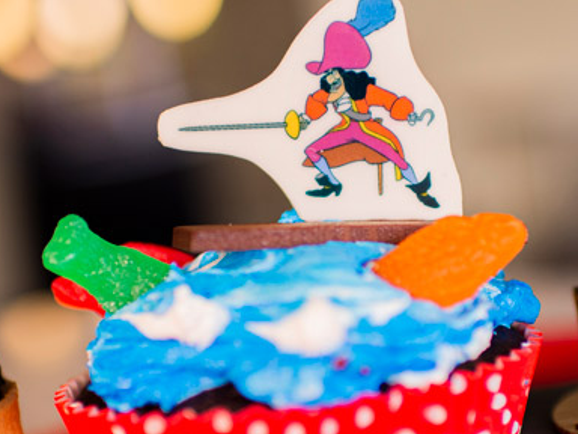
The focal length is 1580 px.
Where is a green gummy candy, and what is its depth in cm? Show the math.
Location: (101, 264)
Edge pixels: (50, 241), (152, 288)
Size in pixels = √((152 − 50)² + (288 − 241)²) = 112 px
Actual size ≈ 2.1 cm
Distance = focal length × actual size ÷ size in pixels = 1580 × 2.1 ÷ 112 = 29.6 cm
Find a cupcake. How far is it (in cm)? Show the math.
Location: (304, 383)
Edge pixels: (65, 424), (539, 338)
Size in pixels = √((539 − 65)² + (424 − 338)²) = 482 px
Actual size ≈ 8.4 cm
Distance = focal length × actual size ÷ size in pixels = 1580 × 8.4 ÷ 482 = 27.5 cm
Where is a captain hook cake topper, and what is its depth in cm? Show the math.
Location: (339, 119)
Edge pixels: (167, 110), (447, 134)
Size in pixels = √((447 − 167)² + (134 − 110)²) = 281 px
Actual size ≈ 5.5 cm
Distance = focal length × actual size ÷ size in pixels = 1580 × 5.5 ÷ 281 = 30.9 cm
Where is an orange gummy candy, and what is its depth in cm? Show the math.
Location: (453, 256)
Edge pixels: (386, 279), (524, 232)
Size in pixels = √((524 − 386)² + (279 − 232)²) = 146 px
Actual size ≈ 2.6 cm
Distance = focal length × actual size ÷ size in pixels = 1580 × 2.6 ÷ 146 = 28.1 cm
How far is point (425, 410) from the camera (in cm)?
27.2
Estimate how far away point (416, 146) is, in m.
0.30
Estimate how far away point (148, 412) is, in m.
0.28
